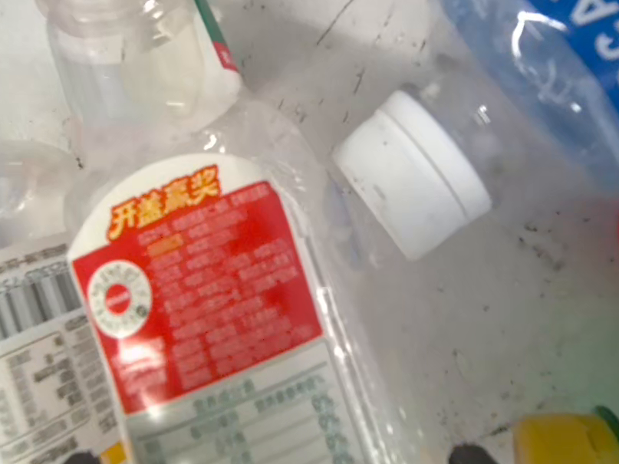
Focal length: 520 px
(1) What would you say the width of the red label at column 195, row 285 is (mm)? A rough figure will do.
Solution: About 39 mm across.
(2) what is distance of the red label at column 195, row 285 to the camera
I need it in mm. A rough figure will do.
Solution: It's about 92 mm away.
